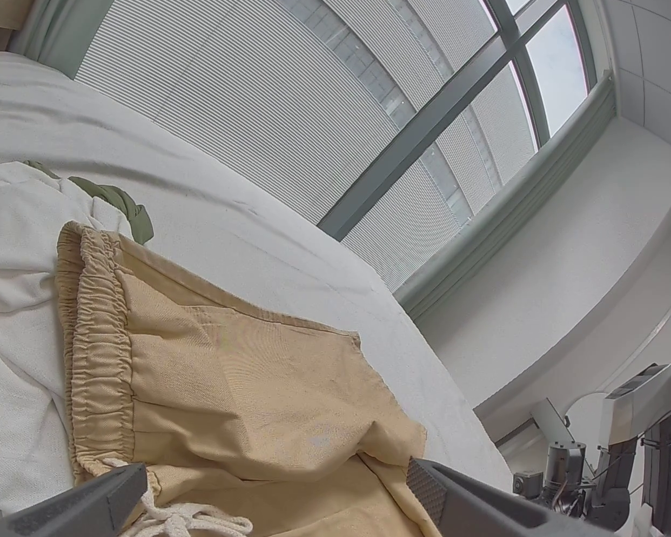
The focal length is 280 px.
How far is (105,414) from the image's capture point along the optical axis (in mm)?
86

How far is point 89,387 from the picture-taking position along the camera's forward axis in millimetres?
85

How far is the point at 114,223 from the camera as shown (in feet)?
0.649

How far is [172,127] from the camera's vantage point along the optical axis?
3.040 feet

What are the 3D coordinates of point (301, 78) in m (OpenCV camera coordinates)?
(-0.105, -0.792, 1.077)

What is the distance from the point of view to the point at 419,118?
140.8 centimetres

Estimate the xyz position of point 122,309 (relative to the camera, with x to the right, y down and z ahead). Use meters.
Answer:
(-0.111, 0.018, 0.118)

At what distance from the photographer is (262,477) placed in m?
0.130

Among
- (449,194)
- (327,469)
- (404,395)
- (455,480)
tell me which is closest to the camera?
(455,480)

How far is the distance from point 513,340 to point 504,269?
49.8 cm

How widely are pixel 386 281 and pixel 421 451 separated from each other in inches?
61.94

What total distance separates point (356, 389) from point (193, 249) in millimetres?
301

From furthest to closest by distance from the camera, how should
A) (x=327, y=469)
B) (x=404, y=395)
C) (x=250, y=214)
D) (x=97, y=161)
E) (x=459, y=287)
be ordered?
1. (x=459, y=287)
2. (x=250, y=214)
3. (x=404, y=395)
4. (x=97, y=161)
5. (x=327, y=469)

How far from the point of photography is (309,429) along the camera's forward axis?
18.0cm

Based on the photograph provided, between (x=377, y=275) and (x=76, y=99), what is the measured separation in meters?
1.521

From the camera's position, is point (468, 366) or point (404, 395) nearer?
point (404, 395)

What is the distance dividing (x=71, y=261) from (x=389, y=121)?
1.526 m

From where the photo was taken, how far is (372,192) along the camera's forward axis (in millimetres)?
1442

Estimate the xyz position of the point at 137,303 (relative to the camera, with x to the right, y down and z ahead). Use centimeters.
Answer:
(-10.8, 1.6, 12.8)

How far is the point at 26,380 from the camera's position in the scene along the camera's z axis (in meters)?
0.070

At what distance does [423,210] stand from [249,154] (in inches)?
40.00

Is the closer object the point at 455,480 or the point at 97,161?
the point at 455,480

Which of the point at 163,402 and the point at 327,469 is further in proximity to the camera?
the point at 327,469
